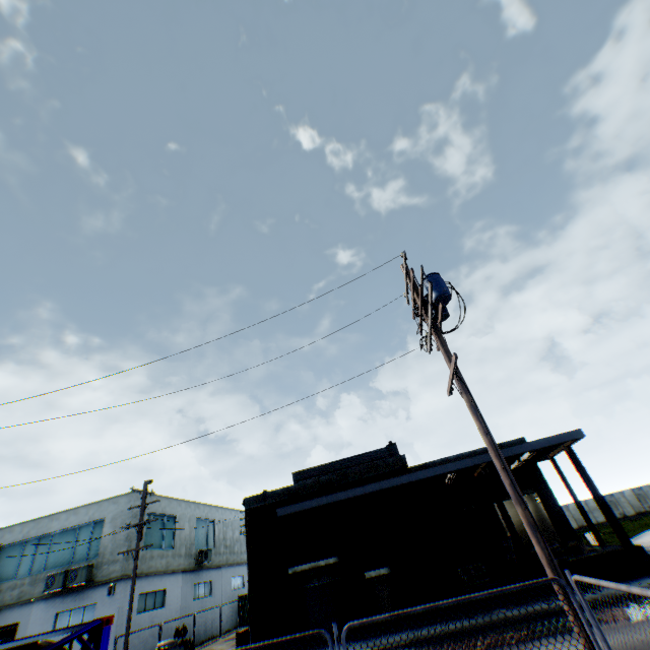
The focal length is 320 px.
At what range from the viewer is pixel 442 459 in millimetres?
21625

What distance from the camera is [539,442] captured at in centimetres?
1627

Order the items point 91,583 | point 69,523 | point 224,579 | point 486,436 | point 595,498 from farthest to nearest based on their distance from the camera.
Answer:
point 224,579, point 69,523, point 91,583, point 595,498, point 486,436

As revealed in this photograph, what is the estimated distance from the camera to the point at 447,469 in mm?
16578

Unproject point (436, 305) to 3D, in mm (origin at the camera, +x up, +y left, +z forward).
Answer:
(535, -3002, 8773)

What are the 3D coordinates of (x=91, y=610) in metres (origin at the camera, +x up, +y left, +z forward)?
(-18.03, 14.70, 20.50)

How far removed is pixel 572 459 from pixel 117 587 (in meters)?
28.2

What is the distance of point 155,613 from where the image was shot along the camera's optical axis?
22.5m

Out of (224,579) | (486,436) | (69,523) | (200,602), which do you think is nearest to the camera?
(486,436)

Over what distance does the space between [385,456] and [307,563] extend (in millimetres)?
7963

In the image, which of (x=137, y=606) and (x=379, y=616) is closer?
(x=379, y=616)

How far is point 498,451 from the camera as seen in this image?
6766 millimetres

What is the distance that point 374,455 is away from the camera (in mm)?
22266

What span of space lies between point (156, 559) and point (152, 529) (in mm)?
1974

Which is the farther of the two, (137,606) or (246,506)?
(137,606)

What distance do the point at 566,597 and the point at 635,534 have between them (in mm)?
35459

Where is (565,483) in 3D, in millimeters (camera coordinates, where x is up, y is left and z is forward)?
(-9162, -13846, 18734)

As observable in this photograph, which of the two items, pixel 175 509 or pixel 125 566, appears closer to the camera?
pixel 125 566

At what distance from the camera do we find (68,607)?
68.1 ft

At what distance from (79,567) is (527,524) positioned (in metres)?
27.6

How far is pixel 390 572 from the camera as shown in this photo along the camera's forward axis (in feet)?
52.5

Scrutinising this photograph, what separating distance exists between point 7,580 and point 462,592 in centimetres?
2999

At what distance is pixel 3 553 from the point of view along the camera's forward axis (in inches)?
940
